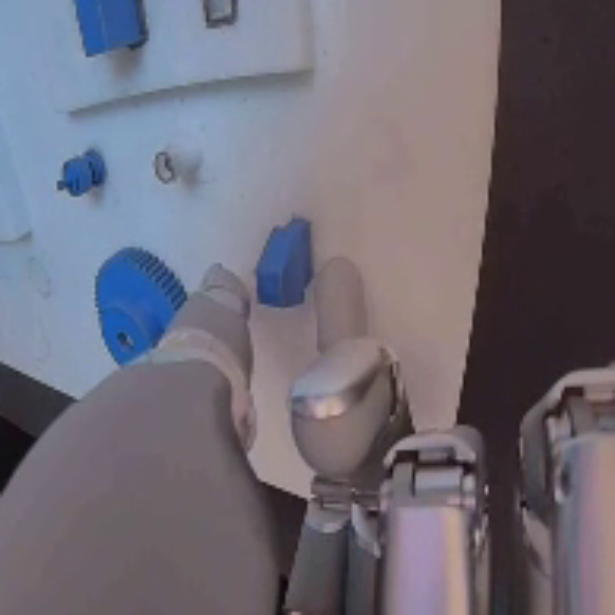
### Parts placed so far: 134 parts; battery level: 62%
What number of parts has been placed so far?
So far, 134 parts have been placed.

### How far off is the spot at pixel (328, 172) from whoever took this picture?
13.8 cm

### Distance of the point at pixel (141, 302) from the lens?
18.6 cm

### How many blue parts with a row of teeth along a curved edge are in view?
There is one blue part with a row of teeth along its curved edge.

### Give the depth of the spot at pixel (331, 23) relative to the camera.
11.6 cm

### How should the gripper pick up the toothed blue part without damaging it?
Grip it gently by its smooth sides, keeping pressure off the teeth.

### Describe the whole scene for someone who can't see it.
A grey robotic hand with metallic joints reaches over a white surface, with its thumb and a finger on either side of a small angular blue block. Other blue parts lie nearby, including a toothed piece and a small knobby piece. The area beyond the white surface is dark.

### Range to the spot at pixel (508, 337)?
13.6 cm

